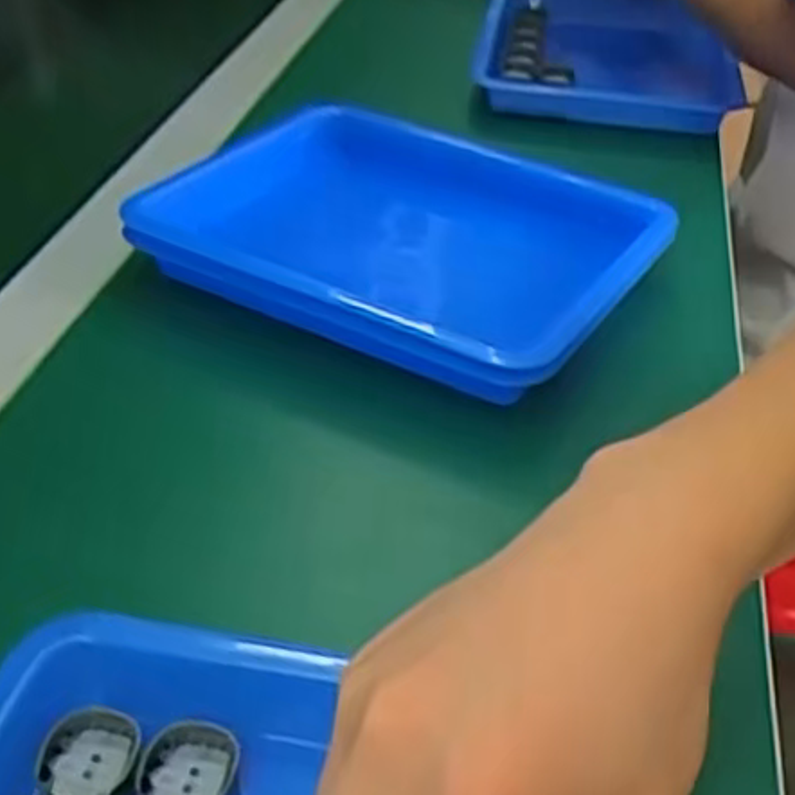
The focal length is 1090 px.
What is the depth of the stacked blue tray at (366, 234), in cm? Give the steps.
Edges: (126, 198), (587, 339)
Actual size ~ 23.3 cm
Apparent size = sqrt((587 - 126)**2 + (339 - 198)**2) = 482 px
Depth = focal length * actual size / apparent size = 1090 * 23.3 / 482 = 52.7 cm
